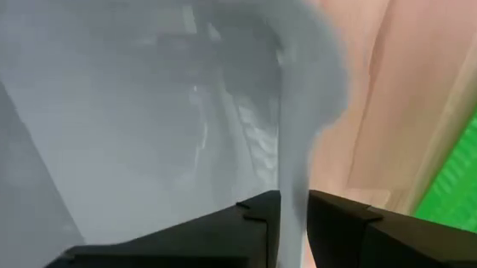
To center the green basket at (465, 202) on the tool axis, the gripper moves 4 inches right and 1 inch down.
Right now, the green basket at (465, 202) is 5 inches from the gripper tips.
